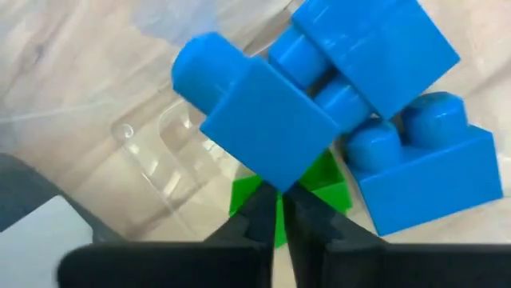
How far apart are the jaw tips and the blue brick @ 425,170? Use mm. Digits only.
73
